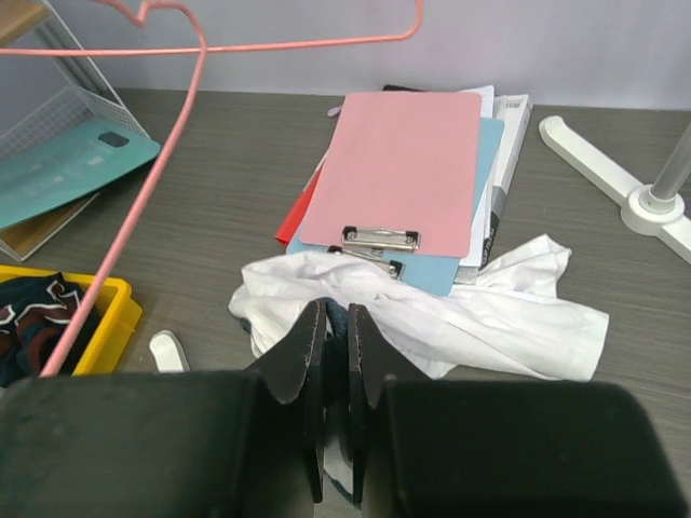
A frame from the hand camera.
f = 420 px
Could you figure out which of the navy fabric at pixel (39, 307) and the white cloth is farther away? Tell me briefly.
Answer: The navy fabric is further.
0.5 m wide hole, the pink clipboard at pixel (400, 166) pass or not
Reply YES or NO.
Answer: YES
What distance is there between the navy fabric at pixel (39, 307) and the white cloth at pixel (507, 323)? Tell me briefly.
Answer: That's roughly 0.539 m.
